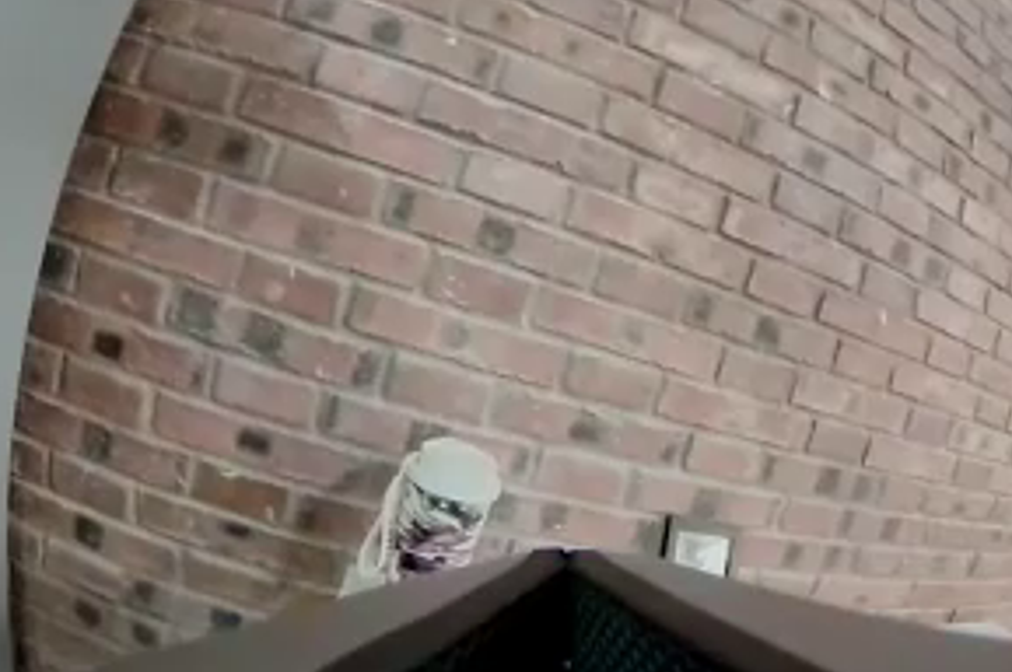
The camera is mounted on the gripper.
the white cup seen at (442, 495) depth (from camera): 429 millimeters
